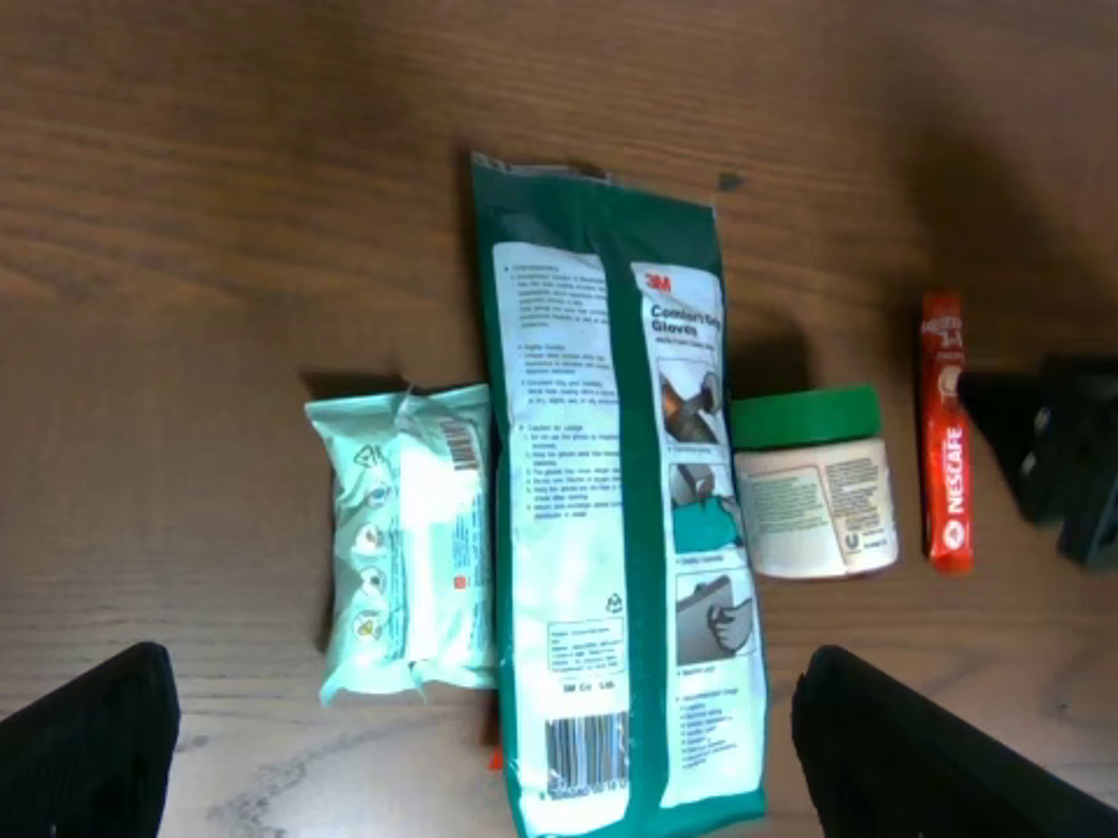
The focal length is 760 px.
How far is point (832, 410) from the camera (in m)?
0.33
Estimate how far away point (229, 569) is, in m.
0.31
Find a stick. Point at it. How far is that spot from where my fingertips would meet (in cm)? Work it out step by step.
Where the fingertips would meet: at (473, 687), depth ≈ 9.5 cm
Stick: at (946, 431), depth ≈ 40.0 cm
Ahead = object depth - fingertip depth = 40.0 - 9.5 = 30.5 cm
Right of the fingertips ≈ 24.9 cm
Down from the fingertips ≈ -2.7 cm
Total distance = sqrt(ahead^2 + right^2 + down^2) = sqrt(30.5^2 + 24.9^2 + (-2.7)^2) = 39.5 cm
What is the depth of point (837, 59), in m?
0.41
